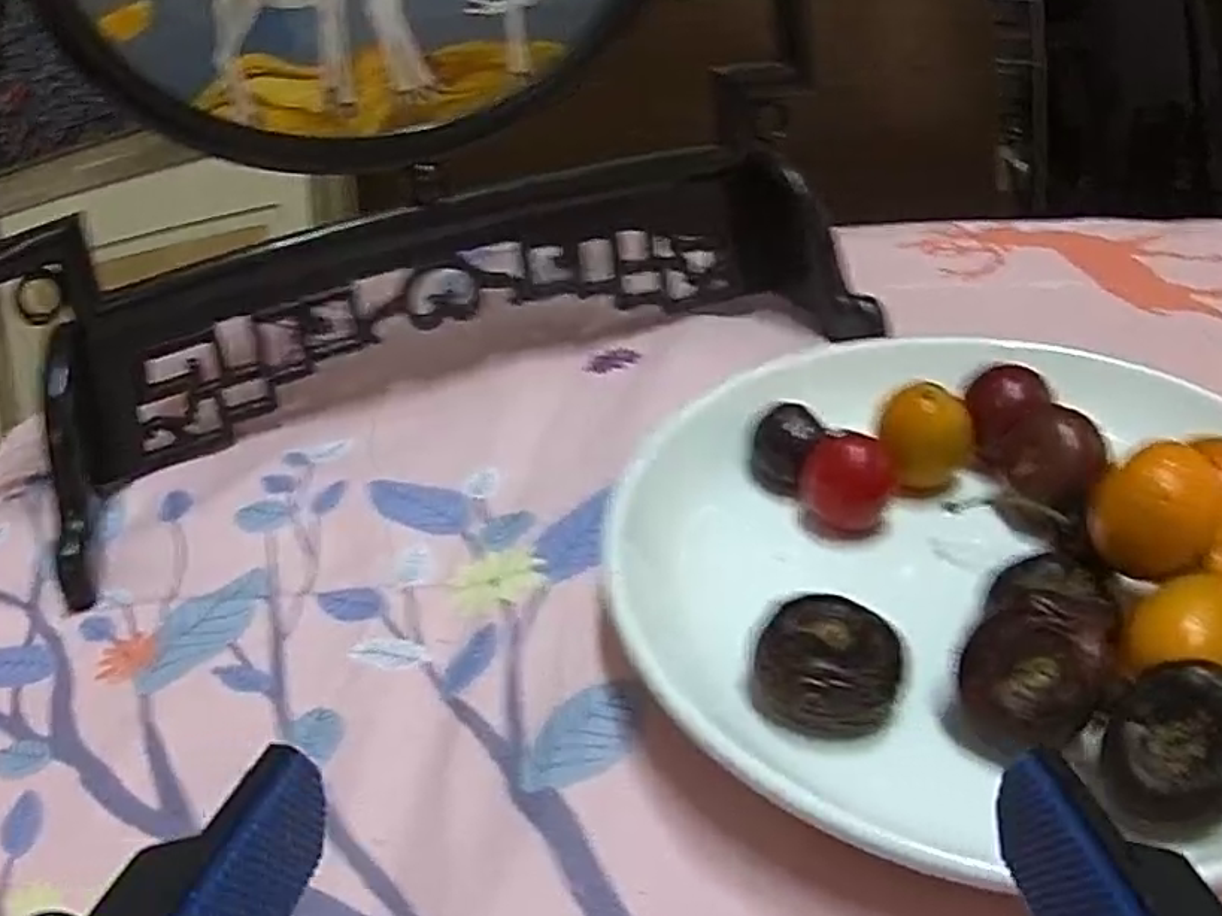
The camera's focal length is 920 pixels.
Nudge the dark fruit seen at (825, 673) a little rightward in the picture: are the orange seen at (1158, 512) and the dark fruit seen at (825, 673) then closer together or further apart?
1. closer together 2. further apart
1.
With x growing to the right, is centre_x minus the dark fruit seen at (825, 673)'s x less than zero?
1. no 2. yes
2.
